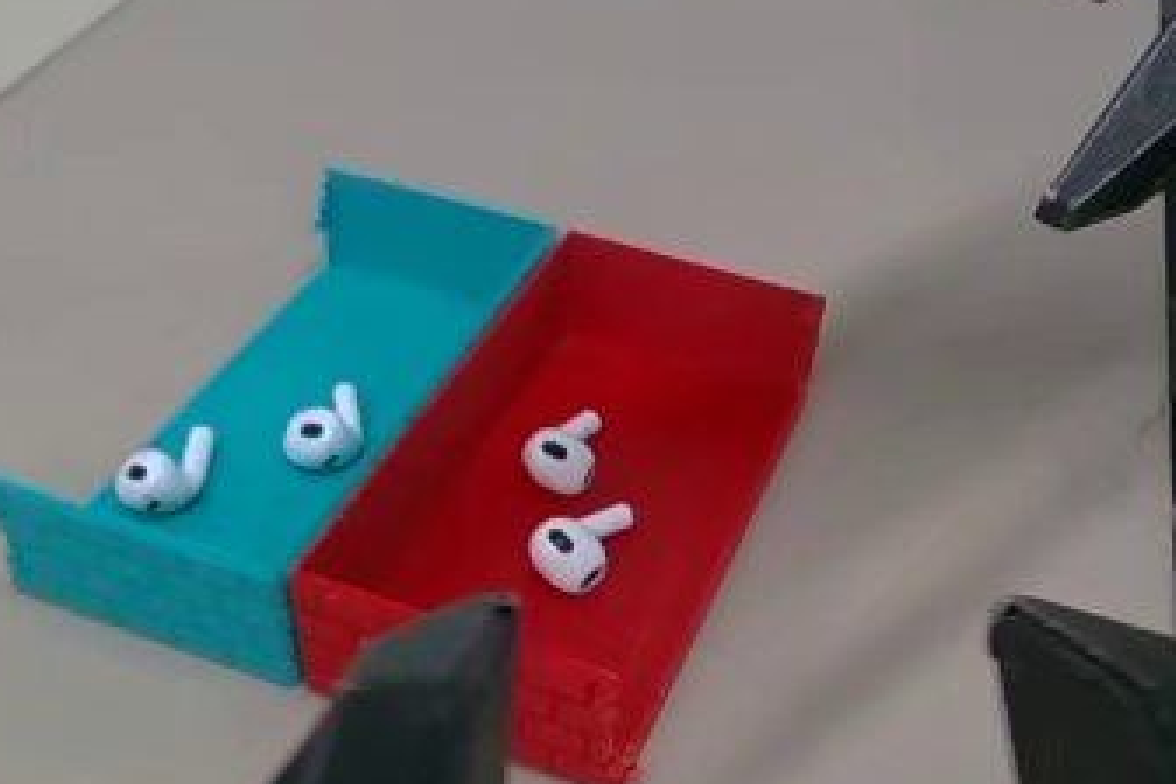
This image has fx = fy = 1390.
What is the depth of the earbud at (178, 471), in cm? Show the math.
Physical size ~ 2.4 cm
Opposite edges: (119, 496), (213, 458)
Size in pixels = sqrt((213 - 119)**2 + (496 - 458)**2) = 101 px
Depth = focal length * physical size / size in pixels = 1390 * 2.4 / 101 = 33.0 cm
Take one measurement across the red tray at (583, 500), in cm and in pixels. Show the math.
Physical size ~ 7.7 cm
Opposite edges: (415, 423), (727, 566)
Size in pixels = sqrt((727 - 415)**2 + (566 - 423)**2) = 343 px
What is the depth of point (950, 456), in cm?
35.1
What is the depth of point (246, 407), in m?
0.345
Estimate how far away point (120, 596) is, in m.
0.286
